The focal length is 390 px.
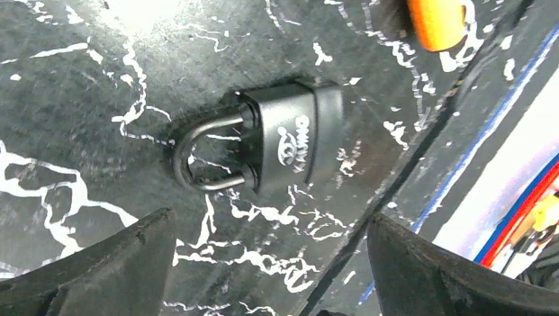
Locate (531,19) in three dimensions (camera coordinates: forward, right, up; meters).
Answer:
(0.344, 0.221, 0.122)

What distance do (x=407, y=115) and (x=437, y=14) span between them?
83 millimetres

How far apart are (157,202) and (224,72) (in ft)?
0.24

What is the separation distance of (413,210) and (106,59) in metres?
0.30

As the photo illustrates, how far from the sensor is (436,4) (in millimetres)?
221

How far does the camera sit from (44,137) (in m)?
0.15

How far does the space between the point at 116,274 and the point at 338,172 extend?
0.639 feet

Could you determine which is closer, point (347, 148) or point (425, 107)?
point (347, 148)

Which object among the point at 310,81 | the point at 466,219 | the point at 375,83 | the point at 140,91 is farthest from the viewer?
the point at 466,219

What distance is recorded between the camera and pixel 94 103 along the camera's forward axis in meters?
0.16

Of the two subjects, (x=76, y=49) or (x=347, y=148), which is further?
(x=347, y=148)

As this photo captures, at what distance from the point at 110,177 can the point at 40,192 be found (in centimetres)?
2.8

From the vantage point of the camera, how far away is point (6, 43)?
0.430ft

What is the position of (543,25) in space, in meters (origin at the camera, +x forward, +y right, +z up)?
(0.361, 0.243, 0.122)

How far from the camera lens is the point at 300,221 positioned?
0.880 feet

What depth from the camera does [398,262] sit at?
11.2 cm

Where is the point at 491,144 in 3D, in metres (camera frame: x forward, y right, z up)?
(0.398, 0.216, 0.014)

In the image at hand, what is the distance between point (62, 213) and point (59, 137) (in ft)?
0.12

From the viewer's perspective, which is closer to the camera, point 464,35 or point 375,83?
point 375,83

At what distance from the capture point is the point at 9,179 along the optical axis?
149 mm

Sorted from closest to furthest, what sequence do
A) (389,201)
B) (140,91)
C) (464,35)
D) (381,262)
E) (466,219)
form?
(381,262) < (140,91) < (464,35) < (389,201) < (466,219)

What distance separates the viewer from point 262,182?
7.78 inches

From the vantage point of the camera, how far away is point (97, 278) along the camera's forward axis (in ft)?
0.28
